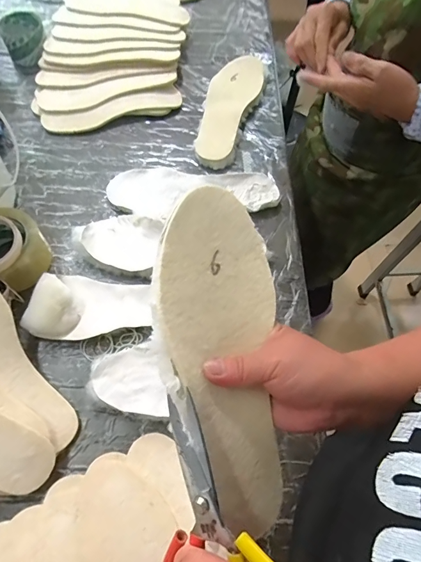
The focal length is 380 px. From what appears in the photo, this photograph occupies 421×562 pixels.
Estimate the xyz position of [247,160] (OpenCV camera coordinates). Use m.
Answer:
(0.067, -0.215, 0.684)

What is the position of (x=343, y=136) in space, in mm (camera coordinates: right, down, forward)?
(238, -258, 684)

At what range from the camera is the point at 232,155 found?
2.203 ft

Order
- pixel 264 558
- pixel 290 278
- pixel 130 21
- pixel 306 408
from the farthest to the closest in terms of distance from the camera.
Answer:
1. pixel 130 21
2. pixel 290 278
3. pixel 306 408
4. pixel 264 558

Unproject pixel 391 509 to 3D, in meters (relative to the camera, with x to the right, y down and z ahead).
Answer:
(0.100, 0.126, 0.212)

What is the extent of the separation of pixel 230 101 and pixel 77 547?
28.12 inches

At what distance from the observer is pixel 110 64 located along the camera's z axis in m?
0.725

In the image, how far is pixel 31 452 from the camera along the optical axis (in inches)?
17.19

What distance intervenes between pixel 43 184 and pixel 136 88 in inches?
10.35

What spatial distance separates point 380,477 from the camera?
8.98 inches

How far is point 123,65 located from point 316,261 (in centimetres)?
59.2

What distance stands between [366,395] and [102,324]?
1.180 feet

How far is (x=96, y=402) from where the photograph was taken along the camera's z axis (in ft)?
1.569

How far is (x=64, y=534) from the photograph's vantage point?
405 millimetres

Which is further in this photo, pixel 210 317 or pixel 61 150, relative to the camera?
pixel 61 150

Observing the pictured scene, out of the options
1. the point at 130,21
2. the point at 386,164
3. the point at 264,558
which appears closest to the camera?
the point at 264,558

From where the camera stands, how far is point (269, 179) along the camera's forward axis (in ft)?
2.133

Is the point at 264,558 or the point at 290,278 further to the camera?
the point at 290,278

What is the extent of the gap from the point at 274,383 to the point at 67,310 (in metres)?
0.337

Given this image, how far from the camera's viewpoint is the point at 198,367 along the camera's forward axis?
275 mm

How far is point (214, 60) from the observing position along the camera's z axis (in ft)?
2.615

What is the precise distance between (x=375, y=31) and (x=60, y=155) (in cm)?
52.5

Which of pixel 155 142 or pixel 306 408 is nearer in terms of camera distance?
pixel 306 408
